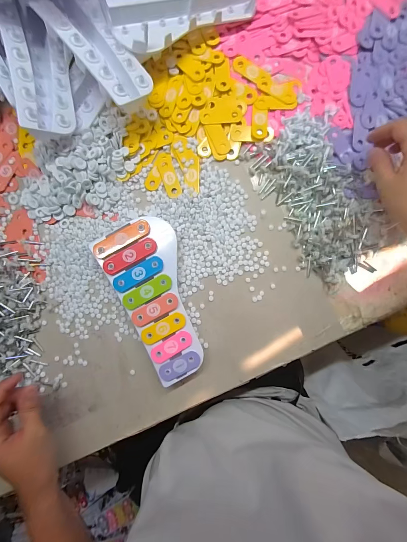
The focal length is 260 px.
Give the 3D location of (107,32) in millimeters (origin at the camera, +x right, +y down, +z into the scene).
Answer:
(-128, -312, 353)

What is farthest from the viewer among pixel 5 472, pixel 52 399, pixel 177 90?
pixel 177 90

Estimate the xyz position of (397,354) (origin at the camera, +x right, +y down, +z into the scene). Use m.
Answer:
(0.444, 0.197, 0.634)

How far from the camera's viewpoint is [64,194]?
37.8 centimetres

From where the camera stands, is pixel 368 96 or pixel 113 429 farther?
pixel 368 96

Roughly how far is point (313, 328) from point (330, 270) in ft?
0.289

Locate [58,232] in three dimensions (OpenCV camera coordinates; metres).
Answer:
(-0.224, -0.059, 0.390)

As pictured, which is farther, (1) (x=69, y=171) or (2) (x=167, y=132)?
(2) (x=167, y=132)

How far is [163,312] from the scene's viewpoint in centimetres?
35.2

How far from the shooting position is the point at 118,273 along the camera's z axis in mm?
358

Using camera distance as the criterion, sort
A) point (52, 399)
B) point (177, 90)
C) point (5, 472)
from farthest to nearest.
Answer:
1. point (177, 90)
2. point (52, 399)
3. point (5, 472)

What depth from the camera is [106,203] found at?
0.392 m

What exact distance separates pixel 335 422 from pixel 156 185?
0.503m

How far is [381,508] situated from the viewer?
233 mm

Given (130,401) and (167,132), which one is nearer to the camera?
(130,401)

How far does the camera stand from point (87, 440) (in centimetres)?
35.7

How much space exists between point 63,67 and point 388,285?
557 mm

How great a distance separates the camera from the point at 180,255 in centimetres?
39.5

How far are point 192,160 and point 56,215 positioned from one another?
8.81 inches

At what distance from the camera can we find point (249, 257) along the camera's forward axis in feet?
1.313

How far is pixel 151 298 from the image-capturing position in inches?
14.06

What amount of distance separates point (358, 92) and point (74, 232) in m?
0.474

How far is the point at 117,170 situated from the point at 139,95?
10.1cm
